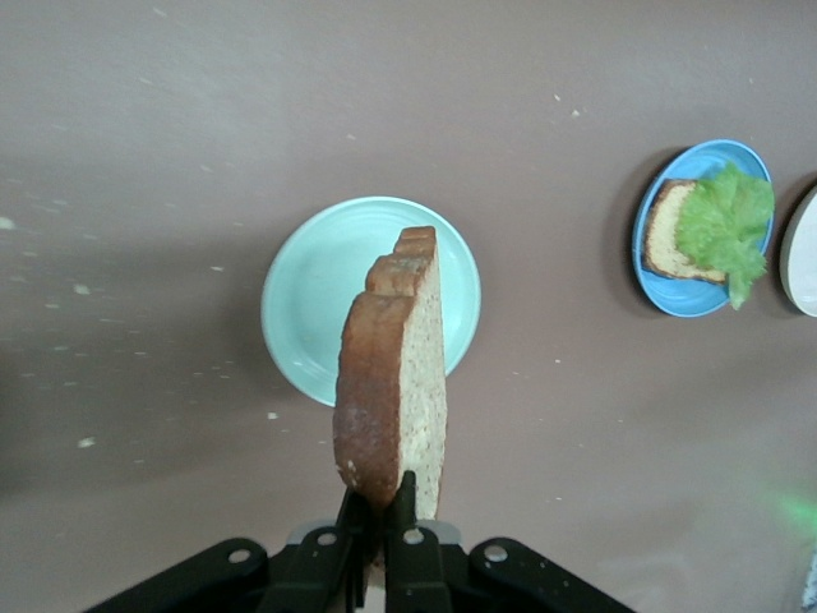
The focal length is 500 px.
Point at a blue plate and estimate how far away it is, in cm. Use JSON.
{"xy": [679, 296], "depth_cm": 58.7}
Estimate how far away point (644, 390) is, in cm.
62.2
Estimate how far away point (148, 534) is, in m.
0.458
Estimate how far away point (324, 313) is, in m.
0.449
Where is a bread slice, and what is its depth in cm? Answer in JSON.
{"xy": [389, 418], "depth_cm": 12.7}
